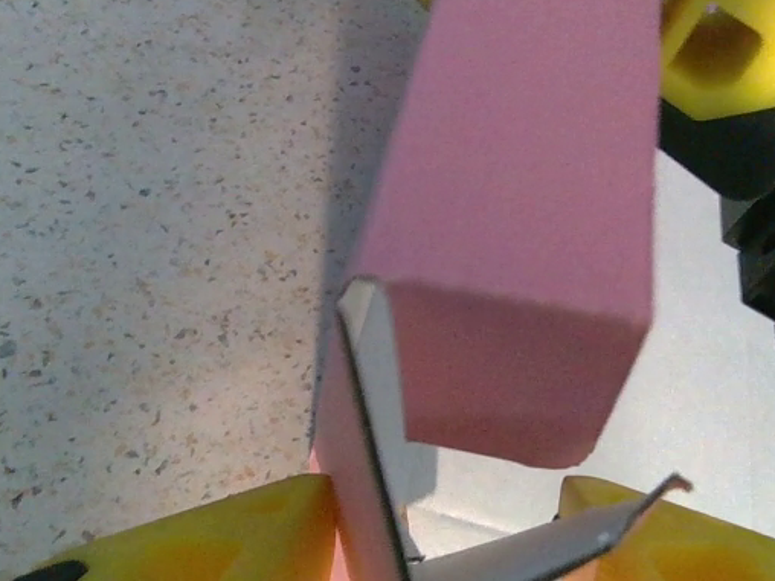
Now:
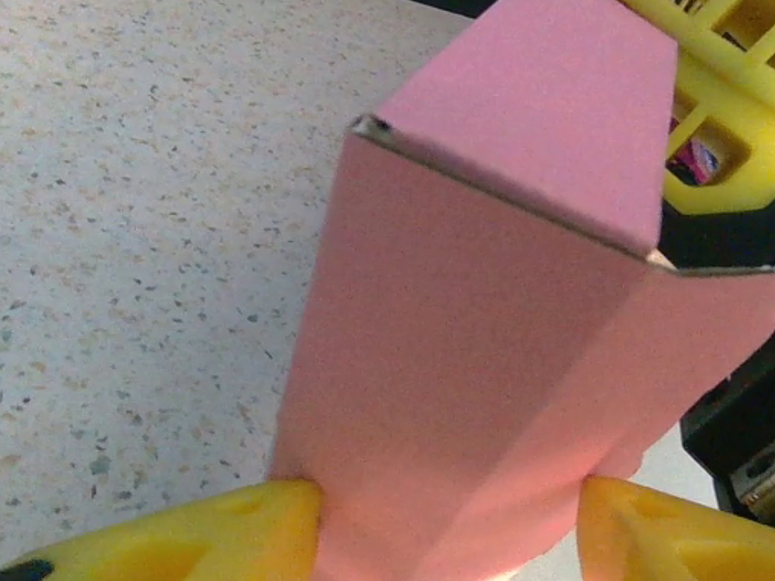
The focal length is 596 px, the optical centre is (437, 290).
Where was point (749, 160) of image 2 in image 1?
moved
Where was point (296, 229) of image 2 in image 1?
[185, 90]
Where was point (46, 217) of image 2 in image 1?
out of view
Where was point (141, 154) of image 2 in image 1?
out of view
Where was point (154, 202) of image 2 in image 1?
[22, 72]
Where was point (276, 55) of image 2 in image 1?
out of view
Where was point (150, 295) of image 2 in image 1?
[32, 177]
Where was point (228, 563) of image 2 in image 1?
on the gripper
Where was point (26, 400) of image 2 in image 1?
out of view
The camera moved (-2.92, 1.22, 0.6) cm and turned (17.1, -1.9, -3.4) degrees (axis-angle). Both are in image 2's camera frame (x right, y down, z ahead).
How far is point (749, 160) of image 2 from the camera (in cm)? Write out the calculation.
Match in image 1: it moved, so can't triangulate
Depth ~ 8.6 cm
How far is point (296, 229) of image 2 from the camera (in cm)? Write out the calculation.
Match in image 1: (185, 90)
Lens distortion: small
Without the rotation = (185, 90) rotated by (-17.1, 1.9, 3.4) degrees = (227, 263)
Shift in x = 227 - 296 = -69 px
Pixels from centre = 227 - 437 = -210 px
Depth = (focal length * move right - pixels from centre * move ahead) / shift = (596 * (-2.92) - (-210) * 0.6) / (-69) = (-1740.32 - (-126)) / (-69) = -1614.32 / (-69) = 23.4 cm
